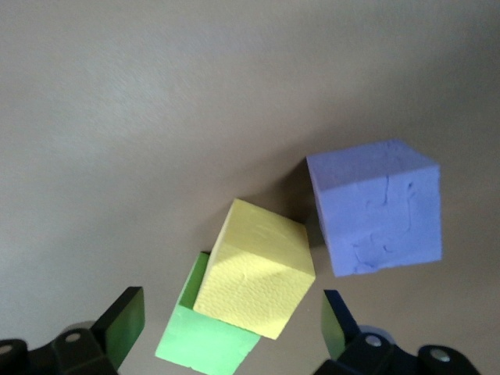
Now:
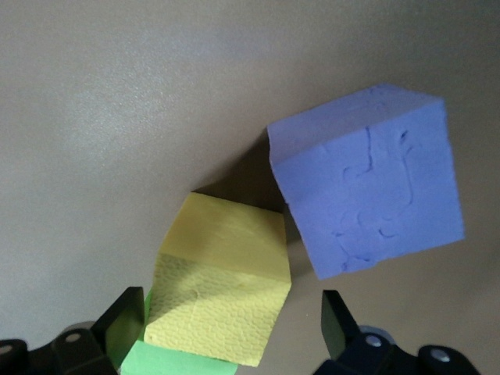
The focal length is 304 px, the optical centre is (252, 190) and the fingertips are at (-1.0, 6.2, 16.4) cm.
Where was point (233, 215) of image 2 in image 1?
[270, 221]
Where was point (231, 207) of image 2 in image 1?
[268, 215]
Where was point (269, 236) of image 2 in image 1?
[297, 240]
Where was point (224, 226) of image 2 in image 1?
[264, 229]
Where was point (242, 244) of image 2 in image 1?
[279, 244]
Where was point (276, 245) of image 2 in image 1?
[303, 248]
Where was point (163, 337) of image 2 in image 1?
[209, 308]
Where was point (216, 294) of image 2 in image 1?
[258, 278]
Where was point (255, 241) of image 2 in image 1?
[287, 243]
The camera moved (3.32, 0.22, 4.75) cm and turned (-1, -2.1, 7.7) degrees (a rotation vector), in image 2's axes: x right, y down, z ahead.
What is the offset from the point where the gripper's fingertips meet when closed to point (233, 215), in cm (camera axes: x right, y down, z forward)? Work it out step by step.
In image 1: (270, 221)
Lens distortion: small
With the camera's turn undone = (270, 221) rotated by (1, 2.1, -7.7) degrees = (285, 212)
Shift in x = 285 - 233 = 52 px
Pixels from centre = 285 - 252 = 33 px
Depth = (focal length * move right - pixels from centre * move ahead) / shift = (304 * 3.32 - 33 * 4.75) / 52 = (1009.28 - 156.75) / 52 = 852.53 / 52 = 16.4 cm
Right of the camera = (x - centre x) * depth / focal length = (233 - 252) * 16.4 / 304 = -1.0 cm
Down from the camera = (y - centre y) * depth / focal length = (215 - 190) * 16.4 / 304 = 1.3 cm
Offset = (right, down, depth) - fingertips = (-1.0, 1.3, 16.4) - (-1.0, 6.2, 16.4) = (0.0, -4.9, 0.0) cm
Between the fingers? no
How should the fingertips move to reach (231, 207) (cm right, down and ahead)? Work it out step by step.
In image 1: (268, 215)
Lens distortion: small
With the camera's turn undone = (268, 215) rotated by (1, 2.1, -7.7) degrees = (282, 207)
Shift in x = 282 - 231 = 51 px
Pixels from centre = 282 - 252 = 30 px
Depth = (focal length * move right - pixels from centre * move ahead) / shift = (304 * 3.32 - 30 * 4.75) / 51 = (1009.28 - 142.5) / 51 = 866.78 / 51 = 17.0 cm
Right of the camera = (x - centre x) * depth / focal length = (231 - 252) * 17.0 / 304 = -1.2 cm
Down from the camera = (y - centre y) * depth / focal length = (207 - 190) * 17.0 / 304 = 1.0 cm
Offset = (right, down, depth) - fingertips = (-1.2, 1.0, 17.0) - (-1.0, 6.2, 16.4) = (-0.2, -5.2, 0.6) cm
Between the fingers? no
